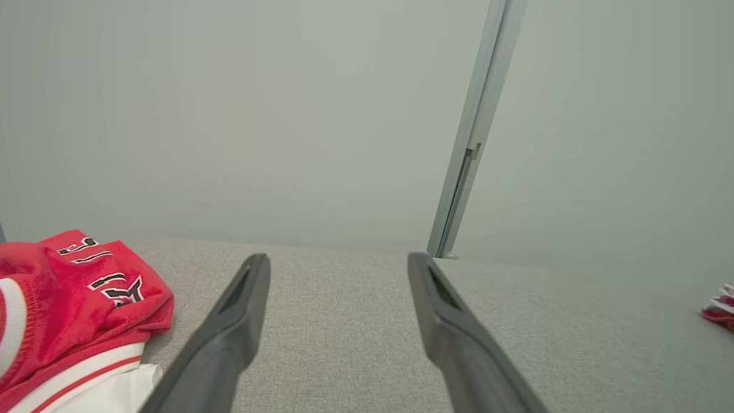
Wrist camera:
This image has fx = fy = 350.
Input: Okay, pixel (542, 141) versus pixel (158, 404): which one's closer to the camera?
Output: pixel (158, 404)
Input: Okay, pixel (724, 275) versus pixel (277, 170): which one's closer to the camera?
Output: pixel (277, 170)
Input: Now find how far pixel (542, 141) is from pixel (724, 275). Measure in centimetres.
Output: 69.7
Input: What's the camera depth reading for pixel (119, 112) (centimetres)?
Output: 60.8
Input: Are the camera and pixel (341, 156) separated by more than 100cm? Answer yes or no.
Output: No.
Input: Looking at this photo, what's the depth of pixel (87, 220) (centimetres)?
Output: 66.8
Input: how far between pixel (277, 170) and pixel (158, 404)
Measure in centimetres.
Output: 66.0
